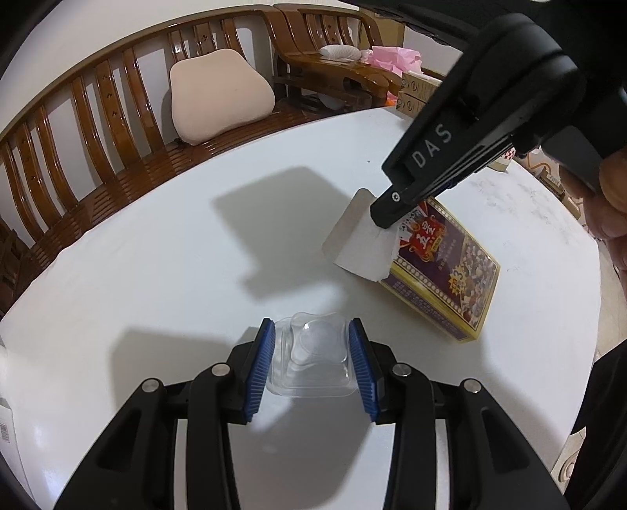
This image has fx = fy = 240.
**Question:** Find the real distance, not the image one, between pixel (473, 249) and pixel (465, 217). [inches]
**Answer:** 3.5

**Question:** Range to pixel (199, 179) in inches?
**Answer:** 9.0

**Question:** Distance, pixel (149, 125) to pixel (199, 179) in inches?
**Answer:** 32.5

